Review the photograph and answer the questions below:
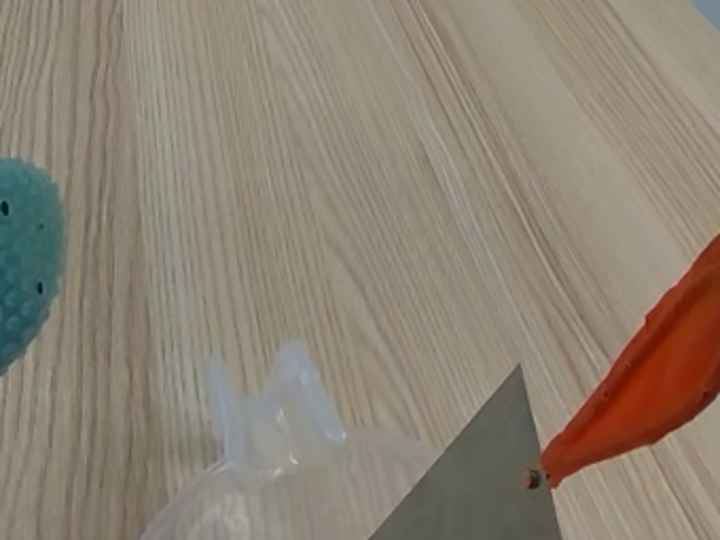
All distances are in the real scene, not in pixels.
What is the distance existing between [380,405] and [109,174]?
165mm

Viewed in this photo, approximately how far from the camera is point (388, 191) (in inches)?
15.70

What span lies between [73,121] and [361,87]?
0.145 m

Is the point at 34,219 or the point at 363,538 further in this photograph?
the point at 363,538

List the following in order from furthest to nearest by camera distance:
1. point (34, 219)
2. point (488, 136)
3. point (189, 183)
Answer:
point (488, 136) > point (189, 183) > point (34, 219)

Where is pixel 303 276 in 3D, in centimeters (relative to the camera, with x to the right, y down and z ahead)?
(-2.3, 0.2, 35.9)

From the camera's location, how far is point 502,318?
1.164ft

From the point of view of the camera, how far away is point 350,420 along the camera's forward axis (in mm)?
316

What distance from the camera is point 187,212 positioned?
1.231 feet

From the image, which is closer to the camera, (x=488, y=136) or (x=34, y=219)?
(x=34, y=219)

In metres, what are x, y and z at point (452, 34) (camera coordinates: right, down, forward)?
(0.056, -0.144, 0.496)

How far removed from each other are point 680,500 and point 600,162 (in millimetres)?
192

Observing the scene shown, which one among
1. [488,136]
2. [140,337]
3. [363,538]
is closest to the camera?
[363,538]

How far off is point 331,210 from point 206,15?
0.548 feet

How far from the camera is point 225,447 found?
0.305 metres

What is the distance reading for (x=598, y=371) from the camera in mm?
341

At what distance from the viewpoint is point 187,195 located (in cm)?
38.2

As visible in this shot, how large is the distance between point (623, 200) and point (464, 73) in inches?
4.83

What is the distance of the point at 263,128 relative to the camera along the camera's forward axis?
41.8 cm

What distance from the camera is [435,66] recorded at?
0.473m

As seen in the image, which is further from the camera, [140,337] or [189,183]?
[189,183]

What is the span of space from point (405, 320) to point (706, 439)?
0.427 ft

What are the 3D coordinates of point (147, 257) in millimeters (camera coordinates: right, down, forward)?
(-86, -6, 358)
